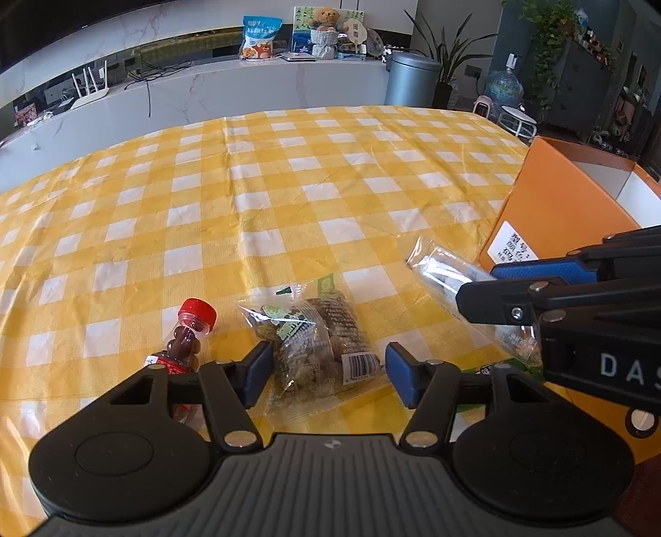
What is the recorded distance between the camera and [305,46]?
124.0cm

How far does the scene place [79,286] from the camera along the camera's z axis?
0.584 feet

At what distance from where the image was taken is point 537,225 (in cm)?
16.4

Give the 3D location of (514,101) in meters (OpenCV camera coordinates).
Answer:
(1.260, -1.204, 1.607)

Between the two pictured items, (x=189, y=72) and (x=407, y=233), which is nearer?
(x=407, y=233)

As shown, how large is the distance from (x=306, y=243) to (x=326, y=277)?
3.8 cm

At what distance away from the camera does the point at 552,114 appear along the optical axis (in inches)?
70.94

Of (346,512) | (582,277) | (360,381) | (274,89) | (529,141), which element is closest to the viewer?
(346,512)

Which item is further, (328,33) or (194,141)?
(328,33)

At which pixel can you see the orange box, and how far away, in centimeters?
(549, 207), 15.1 centimeters

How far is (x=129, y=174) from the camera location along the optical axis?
278mm

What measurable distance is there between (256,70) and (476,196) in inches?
49.08

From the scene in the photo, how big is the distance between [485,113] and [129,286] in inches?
71.47

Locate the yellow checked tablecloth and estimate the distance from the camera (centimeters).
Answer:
[289,186], 27.3 centimeters

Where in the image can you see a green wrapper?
[518,365]

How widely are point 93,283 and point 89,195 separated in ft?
0.482

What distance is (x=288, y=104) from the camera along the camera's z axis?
1.280 m

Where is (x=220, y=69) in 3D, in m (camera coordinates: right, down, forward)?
(-0.483, -0.891, 1.052)

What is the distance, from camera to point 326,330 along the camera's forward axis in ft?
0.480

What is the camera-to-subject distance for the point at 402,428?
0.143 m

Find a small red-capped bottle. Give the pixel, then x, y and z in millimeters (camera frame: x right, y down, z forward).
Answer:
[185, 334], at (-76, 30, 145)
